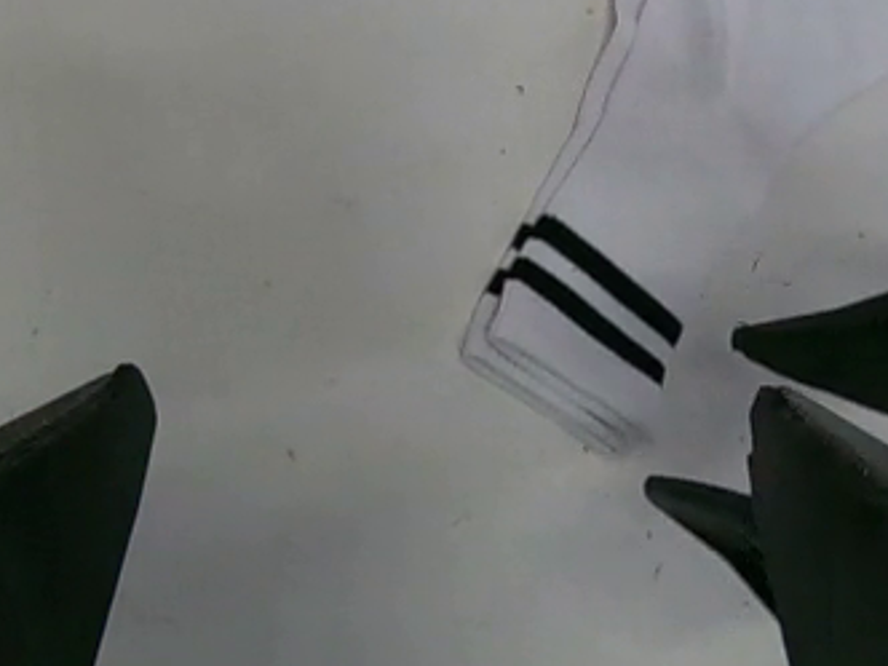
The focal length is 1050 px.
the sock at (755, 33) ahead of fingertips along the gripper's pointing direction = 25.7 cm
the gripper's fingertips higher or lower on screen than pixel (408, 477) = higher
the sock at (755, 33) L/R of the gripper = right
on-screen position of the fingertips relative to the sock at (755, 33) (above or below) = below
